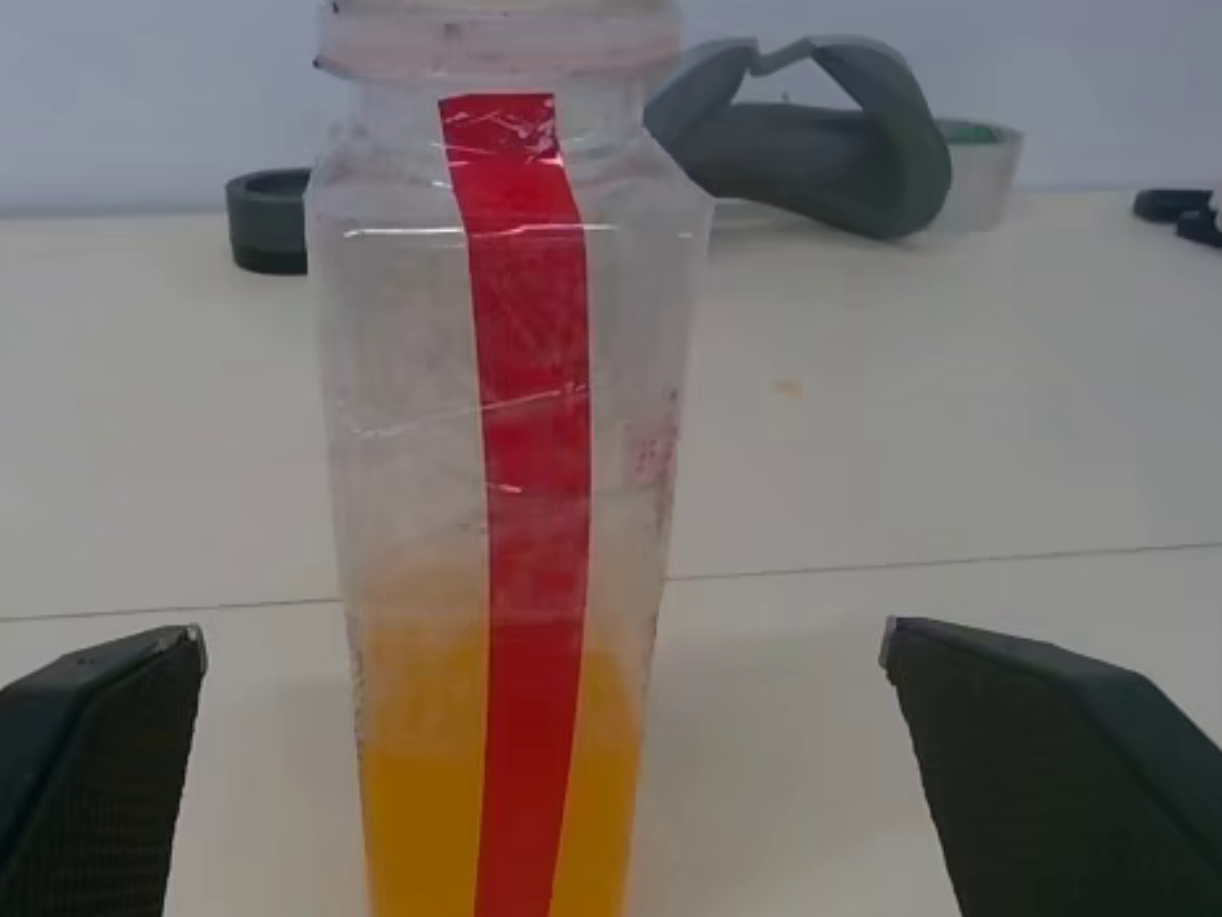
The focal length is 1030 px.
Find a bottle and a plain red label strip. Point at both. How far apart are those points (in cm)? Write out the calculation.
Bottle: at (506, 240), depth ≈ 10.6 cm
Plain red label strip: at (511, 186), depth ≈ 10.8 cm
Gap across the image ≈ 0.6 cm
Depth gap = 10.8 − 10.6 = 0.2 cm
Straight-line distance = √(gap across the image² + depth gap²) = √(0.6² + 0.2²) = 0.6 cm
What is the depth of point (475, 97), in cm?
10.8
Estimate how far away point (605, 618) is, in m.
0.130
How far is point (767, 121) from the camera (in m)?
0.496
